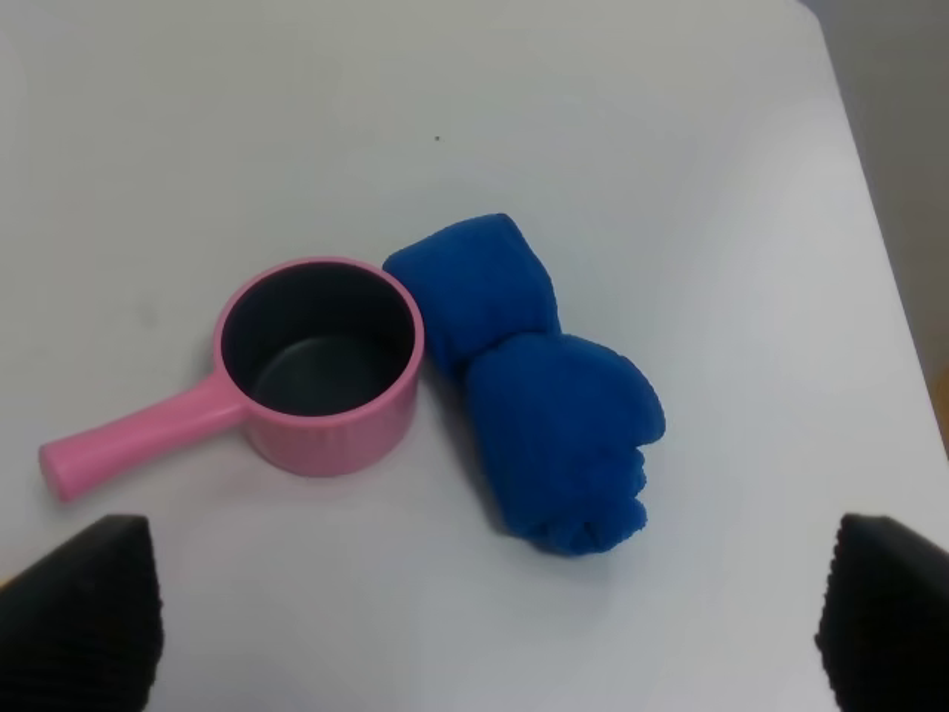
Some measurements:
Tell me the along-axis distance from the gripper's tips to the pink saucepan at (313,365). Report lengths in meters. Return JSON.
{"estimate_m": 0.29}
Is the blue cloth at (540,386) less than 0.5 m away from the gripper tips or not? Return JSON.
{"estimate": true}
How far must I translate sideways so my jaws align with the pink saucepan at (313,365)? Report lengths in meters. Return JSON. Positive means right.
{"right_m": -0.07}
